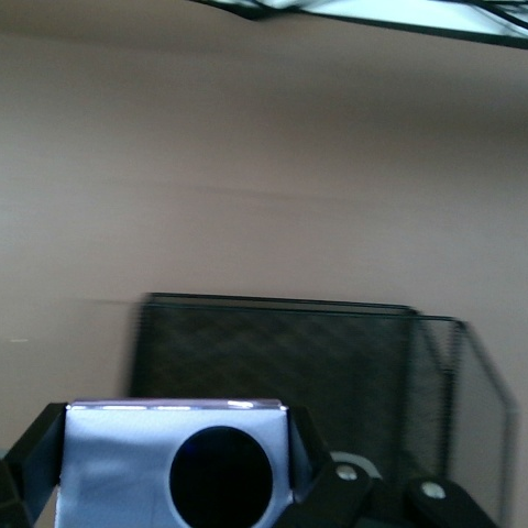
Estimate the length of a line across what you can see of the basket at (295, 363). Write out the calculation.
Real size ≈ 38.0 cm
Edge pixels: (140, 304), (516, 435)
Size in pixels = √((516 - 140)² + (435 - 304)²) = 398 px
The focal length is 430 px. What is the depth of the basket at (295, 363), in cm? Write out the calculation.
Distance from the camera = focal length × real size / size in pixels = 430 × 38.0 / 398 = 41.1 cm
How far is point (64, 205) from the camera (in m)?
0.359
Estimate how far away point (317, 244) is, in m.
0.381
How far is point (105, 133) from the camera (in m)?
0.362
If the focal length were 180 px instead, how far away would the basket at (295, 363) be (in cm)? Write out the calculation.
Distance from the camera = focal length × real size / size in pixels = 180 × 38.0 / 398 = 17.2 cm
